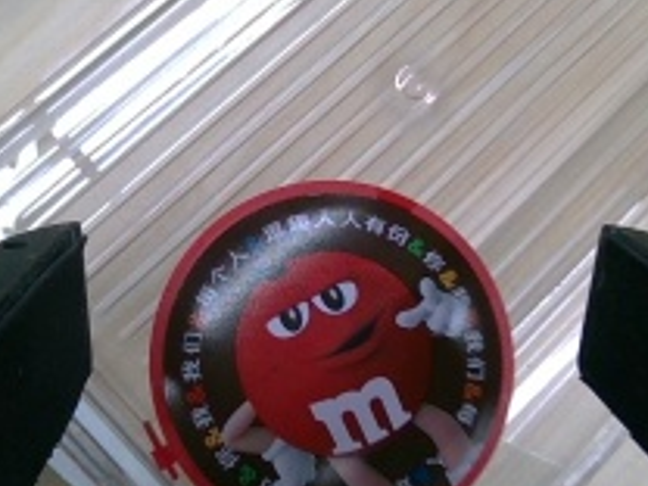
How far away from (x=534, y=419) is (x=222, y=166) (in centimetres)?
12.0

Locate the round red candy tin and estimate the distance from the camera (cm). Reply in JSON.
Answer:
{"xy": [331, 359], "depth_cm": 10.0}

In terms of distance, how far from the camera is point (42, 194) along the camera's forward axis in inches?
7.73

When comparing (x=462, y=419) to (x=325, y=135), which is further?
(x=325, y=135)

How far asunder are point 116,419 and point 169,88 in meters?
0.100

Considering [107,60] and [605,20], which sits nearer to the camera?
[107,60]

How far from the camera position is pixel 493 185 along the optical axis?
213 mm

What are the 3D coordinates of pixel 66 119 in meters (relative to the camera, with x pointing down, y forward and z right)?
(-0.037, 0.201, -0.078)

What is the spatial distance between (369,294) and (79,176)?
0.128 metres

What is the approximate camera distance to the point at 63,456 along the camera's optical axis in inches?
7.15

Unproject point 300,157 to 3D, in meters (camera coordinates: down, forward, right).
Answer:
(-0.026, 0.208, -0.007)

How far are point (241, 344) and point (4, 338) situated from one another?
35 mm

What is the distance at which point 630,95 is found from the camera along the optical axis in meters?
0.225

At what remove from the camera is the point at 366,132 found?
21.2cm

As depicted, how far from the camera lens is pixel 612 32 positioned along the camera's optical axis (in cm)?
22.8

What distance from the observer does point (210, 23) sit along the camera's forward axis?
212mm

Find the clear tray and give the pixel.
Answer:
[627,63]

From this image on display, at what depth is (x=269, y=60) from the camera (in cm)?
21.2

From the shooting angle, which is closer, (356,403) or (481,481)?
(356,403)
